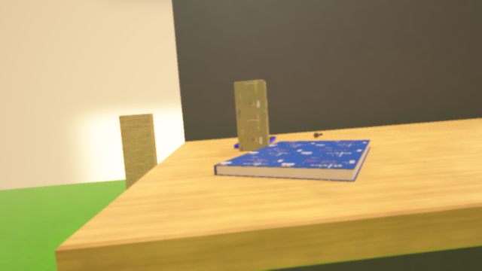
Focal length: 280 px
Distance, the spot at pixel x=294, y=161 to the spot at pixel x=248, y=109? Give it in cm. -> approx. 21.1 centimetres
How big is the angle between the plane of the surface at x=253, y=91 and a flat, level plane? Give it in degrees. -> approx. 90 deg
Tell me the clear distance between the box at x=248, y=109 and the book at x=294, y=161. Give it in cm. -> approx. 1.2 centimetres
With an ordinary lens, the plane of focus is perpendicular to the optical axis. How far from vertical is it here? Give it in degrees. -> approx. 5 deg
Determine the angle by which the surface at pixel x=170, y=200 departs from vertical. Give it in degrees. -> approx. 90 deg
